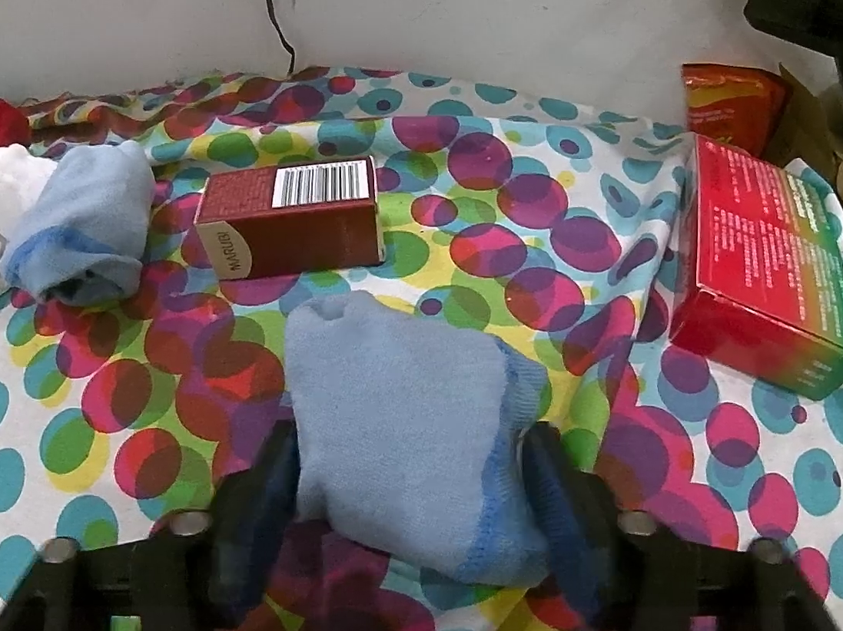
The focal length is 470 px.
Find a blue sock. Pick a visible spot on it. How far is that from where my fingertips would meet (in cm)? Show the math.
Where the fingertips would meet: pixel (416, 441), depth ≈ 12.9 cm
Blue sock: pixel (406, 420), depth ≈ 9.9 cm
Ahead = object depth - fingertip depth = 9.9 - 12.9 = -3.0 cm
Right of the fingertips ≈ -0.2 cm
Down from the fingertips ≈ -1.3 cm
Total distance = √(ahead² + right² + down²) = √((-3.0)² + (-0.2)² + (-1.3)²) = 3.3 cm
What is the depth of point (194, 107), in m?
0.249
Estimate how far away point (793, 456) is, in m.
0.116
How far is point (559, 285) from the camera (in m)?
0.163
